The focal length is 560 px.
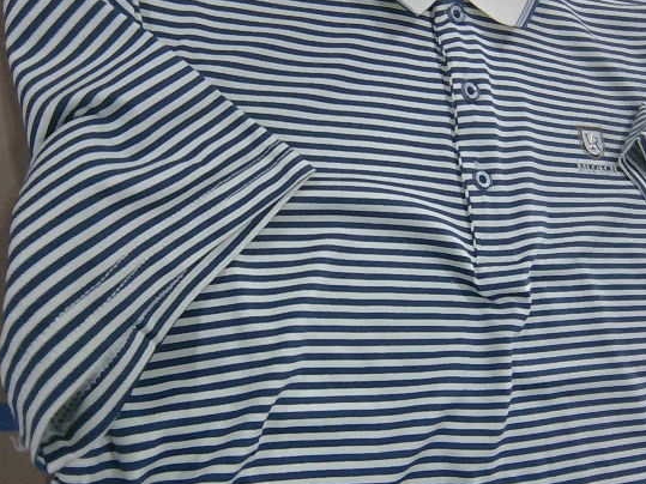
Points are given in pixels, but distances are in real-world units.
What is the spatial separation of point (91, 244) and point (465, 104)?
0.21 metres

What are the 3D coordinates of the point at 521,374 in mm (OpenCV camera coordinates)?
(102, 68, 287)

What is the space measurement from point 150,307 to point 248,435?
66mm

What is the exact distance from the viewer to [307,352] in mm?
246

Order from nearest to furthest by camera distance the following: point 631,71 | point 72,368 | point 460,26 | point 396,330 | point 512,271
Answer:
point 72,368, point 396,330, point 512,271, point 460,26, point 631,71

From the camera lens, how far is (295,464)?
234 mm

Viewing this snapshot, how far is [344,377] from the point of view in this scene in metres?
0.25

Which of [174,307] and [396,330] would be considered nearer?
[174,307]

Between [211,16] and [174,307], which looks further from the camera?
[211,16]

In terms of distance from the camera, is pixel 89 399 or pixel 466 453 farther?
pixel 466 453

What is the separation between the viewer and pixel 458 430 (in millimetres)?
264

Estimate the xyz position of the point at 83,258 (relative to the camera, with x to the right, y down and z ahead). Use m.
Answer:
(-0.090, 0.006, 0.210)

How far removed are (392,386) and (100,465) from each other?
0.413ft

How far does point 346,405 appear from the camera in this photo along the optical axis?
9.72 inches

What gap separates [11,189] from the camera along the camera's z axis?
224 mm

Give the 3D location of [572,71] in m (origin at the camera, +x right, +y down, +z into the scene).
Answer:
(0.159, -0.109, 0.355)

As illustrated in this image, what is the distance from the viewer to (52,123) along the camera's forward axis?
0.23 m

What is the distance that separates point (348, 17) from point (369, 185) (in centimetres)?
9.6

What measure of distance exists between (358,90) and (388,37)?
0.04m

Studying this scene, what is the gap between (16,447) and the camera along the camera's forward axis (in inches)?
7.37

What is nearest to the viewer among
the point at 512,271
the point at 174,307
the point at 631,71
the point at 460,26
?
the point at 174,307

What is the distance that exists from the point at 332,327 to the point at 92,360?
101 millimetres

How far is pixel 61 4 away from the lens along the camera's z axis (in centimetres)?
23.7
